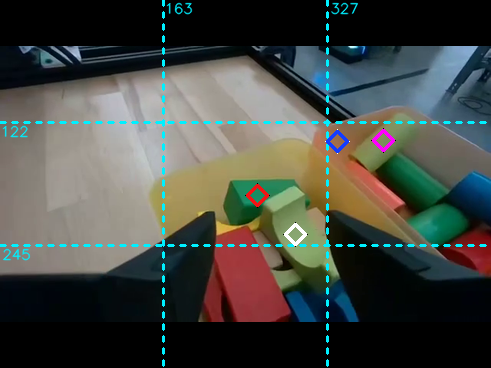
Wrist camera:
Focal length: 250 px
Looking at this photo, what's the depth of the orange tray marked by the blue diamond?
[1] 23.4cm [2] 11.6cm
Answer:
[1]
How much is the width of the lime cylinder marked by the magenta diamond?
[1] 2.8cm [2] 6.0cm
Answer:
[1]
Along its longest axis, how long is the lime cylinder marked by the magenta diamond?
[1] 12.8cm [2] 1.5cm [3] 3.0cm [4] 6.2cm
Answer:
[4]
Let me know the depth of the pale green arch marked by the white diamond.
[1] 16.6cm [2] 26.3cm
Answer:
[1]
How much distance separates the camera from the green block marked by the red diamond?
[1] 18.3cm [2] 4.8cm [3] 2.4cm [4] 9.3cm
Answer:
[1]
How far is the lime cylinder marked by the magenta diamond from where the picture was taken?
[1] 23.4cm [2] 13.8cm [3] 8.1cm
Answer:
[1]
